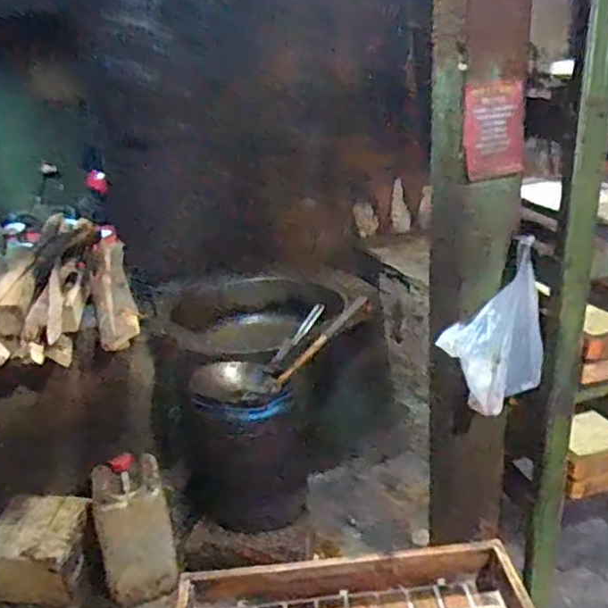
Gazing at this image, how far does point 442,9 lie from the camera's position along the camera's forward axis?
132.0 cm

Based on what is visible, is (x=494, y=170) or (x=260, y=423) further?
(x=260, y=423)

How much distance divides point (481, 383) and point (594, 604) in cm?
98.8

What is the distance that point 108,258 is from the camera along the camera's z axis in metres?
2.534

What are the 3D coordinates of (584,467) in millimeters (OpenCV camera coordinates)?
(703, 410, 1556)

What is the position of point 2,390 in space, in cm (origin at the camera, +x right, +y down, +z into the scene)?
(-97.6, 28.0, 201.7)

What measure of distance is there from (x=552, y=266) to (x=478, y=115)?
1.231 feet

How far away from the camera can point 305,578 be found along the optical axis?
1.074m

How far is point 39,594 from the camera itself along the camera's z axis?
1.839 m

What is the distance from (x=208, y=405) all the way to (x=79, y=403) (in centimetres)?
43.8

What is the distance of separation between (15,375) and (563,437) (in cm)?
157.3

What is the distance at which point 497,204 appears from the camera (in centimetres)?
144.6

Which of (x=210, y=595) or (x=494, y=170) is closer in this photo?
(x=210, y=595)

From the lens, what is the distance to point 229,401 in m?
2.264

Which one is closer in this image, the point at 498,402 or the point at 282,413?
the point at 498,402

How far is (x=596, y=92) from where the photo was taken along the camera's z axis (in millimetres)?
1209

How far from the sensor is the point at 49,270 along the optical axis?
83.38 inches

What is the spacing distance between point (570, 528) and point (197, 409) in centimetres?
142.6

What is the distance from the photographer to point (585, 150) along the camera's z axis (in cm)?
124.3

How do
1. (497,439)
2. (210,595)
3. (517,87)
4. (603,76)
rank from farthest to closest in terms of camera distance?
1. (497,439)
2. (517,87)
3. (603,76)
4. (210,595)

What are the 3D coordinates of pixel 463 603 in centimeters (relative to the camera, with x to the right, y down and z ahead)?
(26.8, 50.3, 104.4)

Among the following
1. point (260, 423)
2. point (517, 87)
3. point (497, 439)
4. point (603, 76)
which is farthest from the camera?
point (260, 423)

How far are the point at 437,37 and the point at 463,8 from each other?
81 mm
